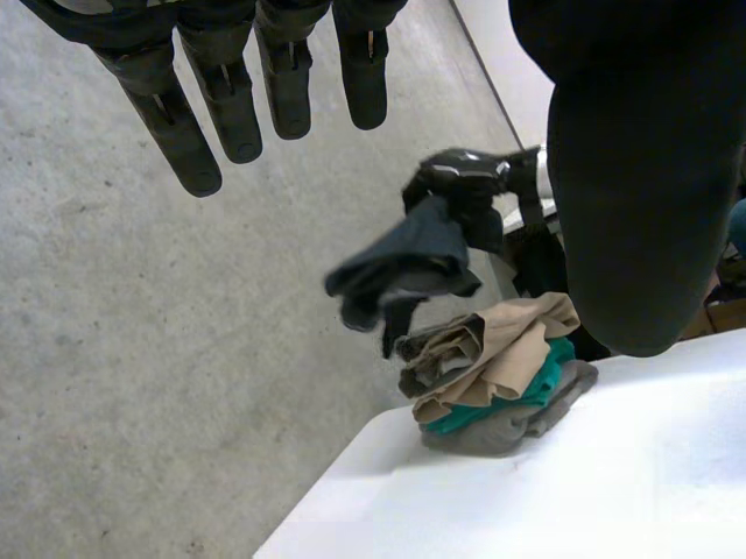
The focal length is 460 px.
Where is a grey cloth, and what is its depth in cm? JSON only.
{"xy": [501, 431], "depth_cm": 56.5}
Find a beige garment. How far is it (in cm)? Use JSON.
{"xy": [519, 325], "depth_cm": 56.2}
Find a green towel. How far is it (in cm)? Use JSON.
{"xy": [537, 395], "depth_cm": 57.4}
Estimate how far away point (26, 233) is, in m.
0.588
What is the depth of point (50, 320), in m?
0.576
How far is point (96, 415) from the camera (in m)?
0.580
